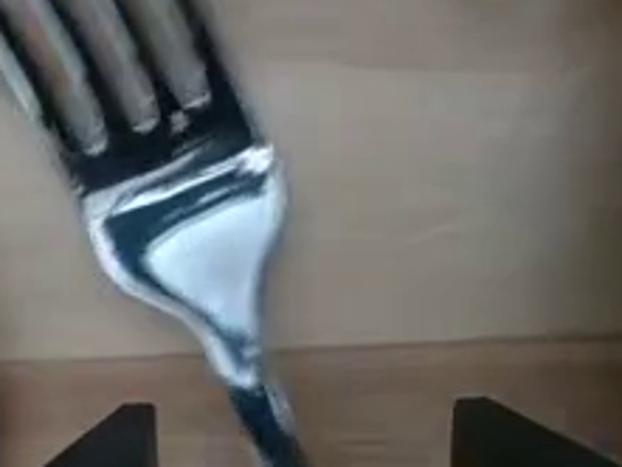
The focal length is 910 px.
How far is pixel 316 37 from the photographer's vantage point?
4.95 inches

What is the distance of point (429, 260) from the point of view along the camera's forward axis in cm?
12.8

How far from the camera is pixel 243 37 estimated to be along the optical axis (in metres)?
0.126

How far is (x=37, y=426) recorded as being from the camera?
0.132 metres

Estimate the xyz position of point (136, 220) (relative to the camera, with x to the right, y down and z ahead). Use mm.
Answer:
(-24, -2, 121)

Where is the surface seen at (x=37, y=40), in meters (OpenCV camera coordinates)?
(-0.037, -0.026, 0.122)

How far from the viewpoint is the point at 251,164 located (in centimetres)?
12.0

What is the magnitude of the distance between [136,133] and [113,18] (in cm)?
1.6

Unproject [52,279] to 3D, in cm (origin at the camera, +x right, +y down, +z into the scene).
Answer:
(-3.7, 0.7, 12.7)

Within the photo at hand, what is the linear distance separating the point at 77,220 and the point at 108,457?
47mm

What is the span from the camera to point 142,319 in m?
0.128

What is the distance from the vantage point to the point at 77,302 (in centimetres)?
12.8

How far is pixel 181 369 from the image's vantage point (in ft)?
0.425

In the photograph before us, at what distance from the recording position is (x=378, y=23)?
0.125 meters

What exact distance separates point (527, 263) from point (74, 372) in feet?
0.215

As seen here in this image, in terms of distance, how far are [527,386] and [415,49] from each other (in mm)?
48

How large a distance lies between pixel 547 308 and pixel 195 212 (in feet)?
0.161

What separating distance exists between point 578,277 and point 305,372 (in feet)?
0.128
